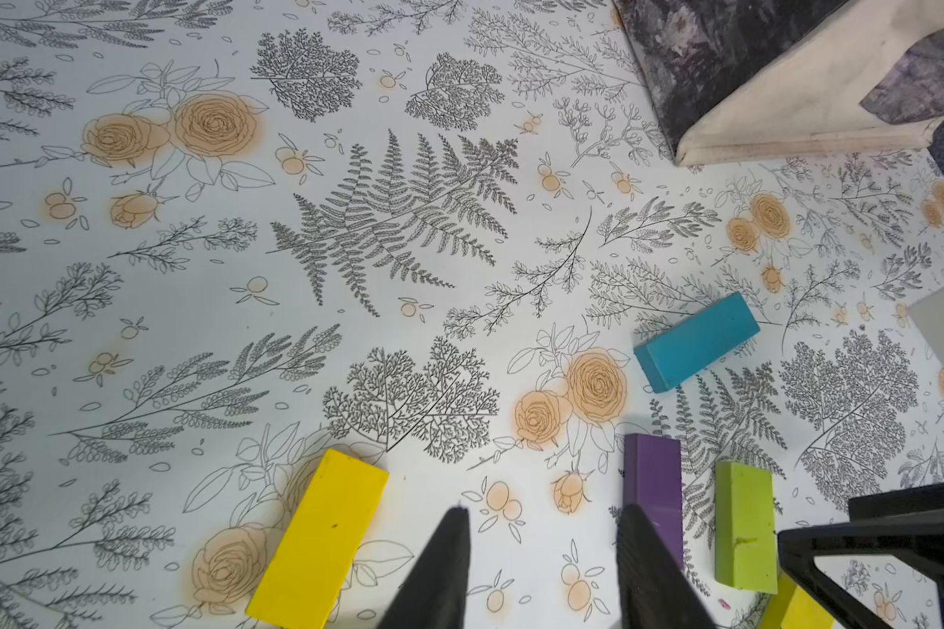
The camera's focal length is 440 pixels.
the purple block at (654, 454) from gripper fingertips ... 0.17 metres.
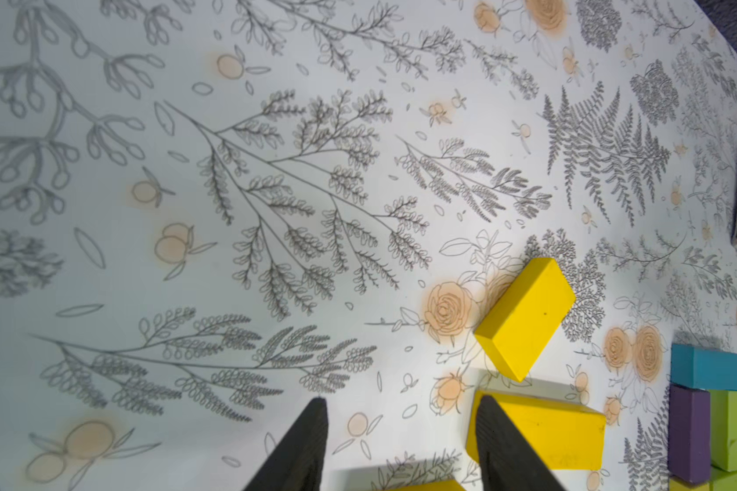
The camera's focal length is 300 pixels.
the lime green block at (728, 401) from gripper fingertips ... 0.33 metres.
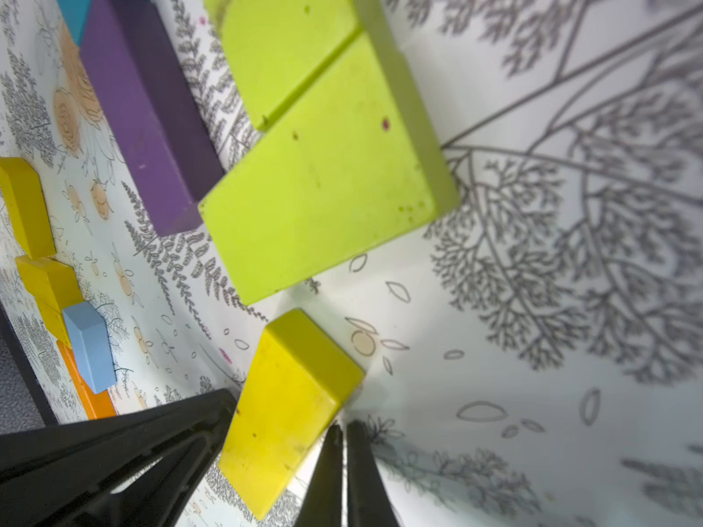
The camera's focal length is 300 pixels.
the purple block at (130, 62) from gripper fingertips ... 0.12 metres.
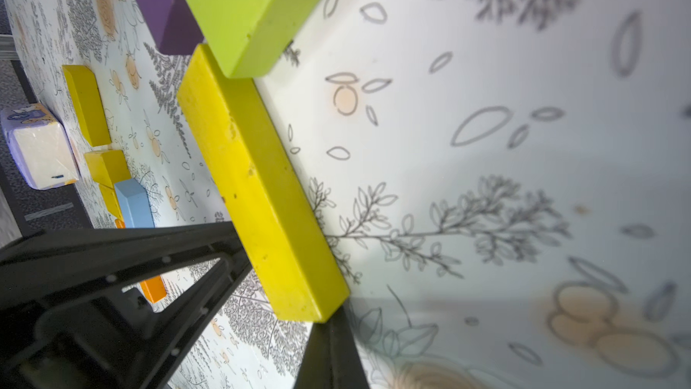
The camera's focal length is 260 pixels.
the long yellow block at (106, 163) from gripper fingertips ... 0.23 metres.
